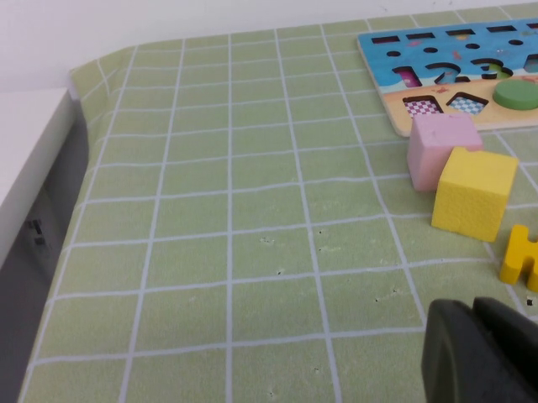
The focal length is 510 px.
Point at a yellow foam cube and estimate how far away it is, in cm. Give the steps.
Location: (477, 178)
Edge pixels: (461, 233), (484, 151)
Apparent size = √((484 - 461)² + (233 - 151)²) = 85 px
Real size ≈ 5.0 cm
Distance = focal length × real size / apparent size = 510 × 5.0 / 85 = 30.0 cm
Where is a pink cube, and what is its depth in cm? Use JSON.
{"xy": [438, 132], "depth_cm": 32.1}
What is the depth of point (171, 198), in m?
0.351
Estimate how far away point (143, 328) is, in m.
0.266
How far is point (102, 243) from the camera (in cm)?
31.9
